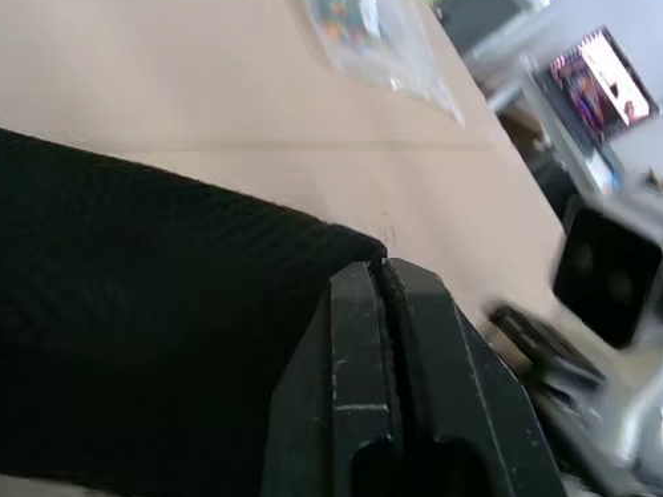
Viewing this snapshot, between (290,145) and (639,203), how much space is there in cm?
18.6

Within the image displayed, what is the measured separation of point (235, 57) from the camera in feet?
0.971

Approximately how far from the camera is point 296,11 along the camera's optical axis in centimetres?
38.1

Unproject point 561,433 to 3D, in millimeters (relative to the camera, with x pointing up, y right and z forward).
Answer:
(-65, 80, 183)

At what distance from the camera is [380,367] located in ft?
0.213

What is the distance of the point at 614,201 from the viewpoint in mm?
167

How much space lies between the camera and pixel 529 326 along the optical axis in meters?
0.175

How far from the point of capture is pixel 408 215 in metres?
0.371

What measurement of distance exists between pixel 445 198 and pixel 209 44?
0.232 meters

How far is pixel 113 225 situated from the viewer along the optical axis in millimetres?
104

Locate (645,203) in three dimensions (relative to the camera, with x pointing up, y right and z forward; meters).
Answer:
(0.014, 0.100, 0.165)

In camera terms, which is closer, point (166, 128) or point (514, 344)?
point (514, 344)

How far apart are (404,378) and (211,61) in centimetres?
25.3

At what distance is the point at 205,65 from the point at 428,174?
218mm

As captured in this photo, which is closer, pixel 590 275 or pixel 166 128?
pixel 590 275

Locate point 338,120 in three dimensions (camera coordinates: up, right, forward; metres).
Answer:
(0.088, 0.005, 0.356)

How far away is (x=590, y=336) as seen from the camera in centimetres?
17.5

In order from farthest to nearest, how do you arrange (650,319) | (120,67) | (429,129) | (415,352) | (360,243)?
1. (429,129)
2. (120,67)
3. (650,319)
4. (360,243)
5. (415,352)

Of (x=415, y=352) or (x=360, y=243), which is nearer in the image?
(x=415, y=352)

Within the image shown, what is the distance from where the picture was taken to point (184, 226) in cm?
10.4

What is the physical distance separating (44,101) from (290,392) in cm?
17.6

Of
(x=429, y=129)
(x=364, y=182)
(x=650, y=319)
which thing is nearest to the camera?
(x=650, y=319)

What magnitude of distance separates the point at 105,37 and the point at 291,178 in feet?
0.368
